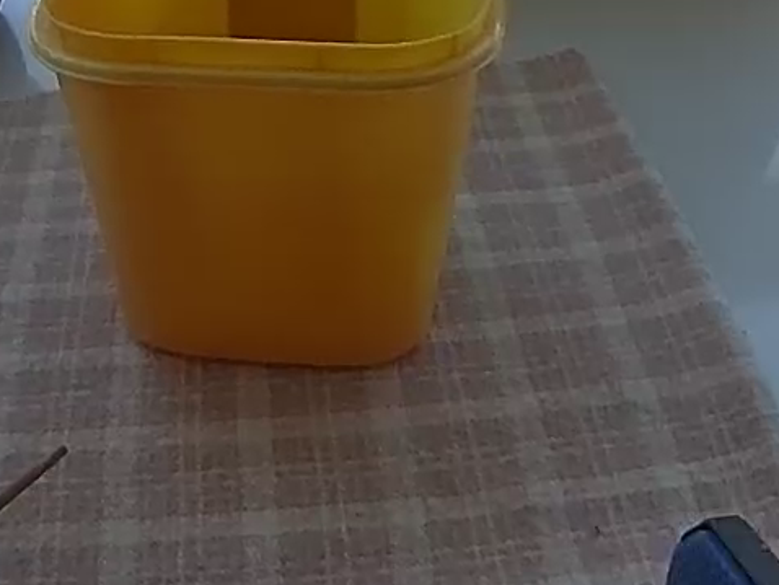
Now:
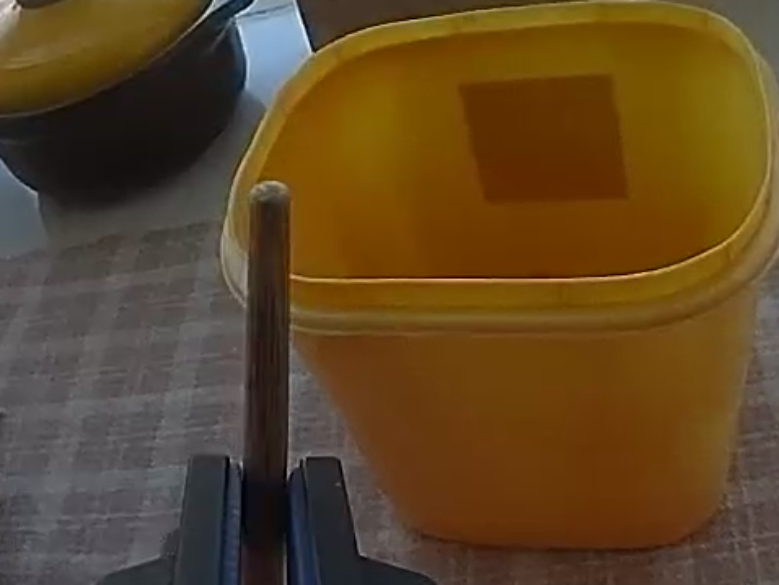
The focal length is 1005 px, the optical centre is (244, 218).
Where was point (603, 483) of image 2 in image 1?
[329, 277]
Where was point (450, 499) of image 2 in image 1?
[189, 296]
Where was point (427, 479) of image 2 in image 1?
[172, 272]
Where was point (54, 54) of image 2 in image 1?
out of view
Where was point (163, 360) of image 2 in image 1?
out of view
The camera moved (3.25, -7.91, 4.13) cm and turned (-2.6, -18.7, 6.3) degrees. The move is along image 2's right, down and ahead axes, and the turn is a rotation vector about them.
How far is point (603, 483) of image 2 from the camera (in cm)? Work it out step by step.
Match in image 1: (329, 277)
Lens distortion: too large to triangulate
Estimated depth ≈ 26.5 cm
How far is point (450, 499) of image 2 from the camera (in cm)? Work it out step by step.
Match in image 1: (189, 296)
Lens distortion: too large to triangulate
Estimated depth ≈ 29.6 cm
